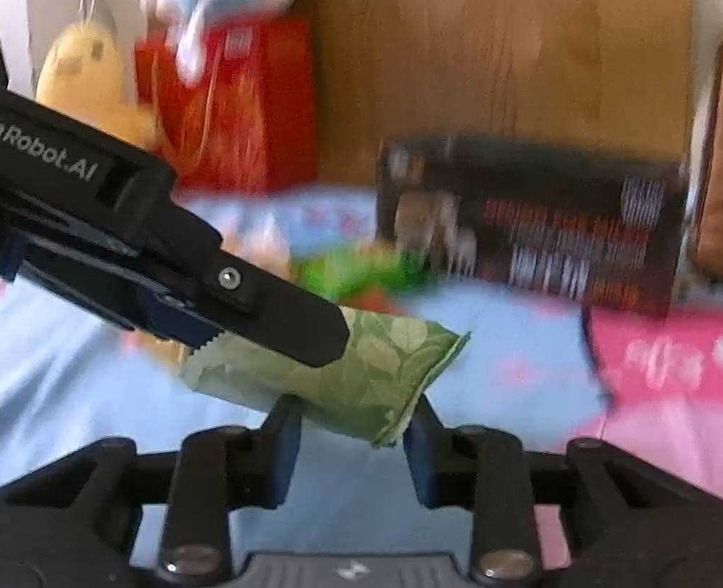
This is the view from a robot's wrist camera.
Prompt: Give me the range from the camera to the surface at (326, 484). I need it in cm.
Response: The surface at (326, 484) sits about 19cm away.

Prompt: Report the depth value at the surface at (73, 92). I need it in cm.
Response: About 49cm.

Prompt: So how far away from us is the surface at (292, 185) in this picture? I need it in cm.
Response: The depth is 59cm.

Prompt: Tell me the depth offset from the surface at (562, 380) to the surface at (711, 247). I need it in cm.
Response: Roughly 15cm.

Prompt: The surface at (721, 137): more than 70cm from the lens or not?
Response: no

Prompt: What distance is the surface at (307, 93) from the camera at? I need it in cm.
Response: Roughly 57cm from the viewpoint.

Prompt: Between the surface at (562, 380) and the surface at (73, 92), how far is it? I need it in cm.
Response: Roughly 55cm in a straight line.

